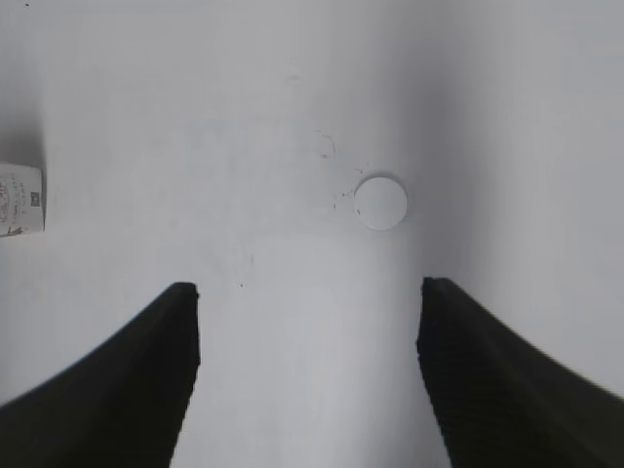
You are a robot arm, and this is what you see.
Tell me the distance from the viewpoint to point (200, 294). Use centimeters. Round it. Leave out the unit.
37
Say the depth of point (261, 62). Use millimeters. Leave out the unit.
360
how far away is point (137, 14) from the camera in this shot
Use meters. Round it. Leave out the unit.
0.37
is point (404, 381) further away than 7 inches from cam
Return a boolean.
True
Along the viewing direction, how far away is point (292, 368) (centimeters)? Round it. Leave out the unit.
36
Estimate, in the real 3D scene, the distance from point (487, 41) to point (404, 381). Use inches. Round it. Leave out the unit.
10
